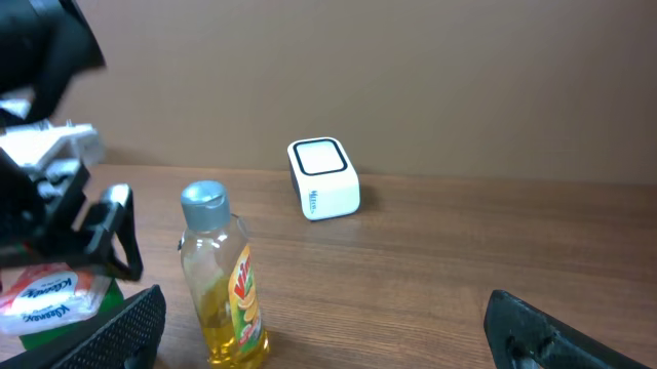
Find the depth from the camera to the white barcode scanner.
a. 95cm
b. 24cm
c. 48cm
c
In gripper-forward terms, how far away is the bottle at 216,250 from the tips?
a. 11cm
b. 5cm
a
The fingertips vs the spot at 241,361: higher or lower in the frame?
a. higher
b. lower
a
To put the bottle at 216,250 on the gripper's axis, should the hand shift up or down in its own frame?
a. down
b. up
a
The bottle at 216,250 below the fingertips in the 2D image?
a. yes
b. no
b
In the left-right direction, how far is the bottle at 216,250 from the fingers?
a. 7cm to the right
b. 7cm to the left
b
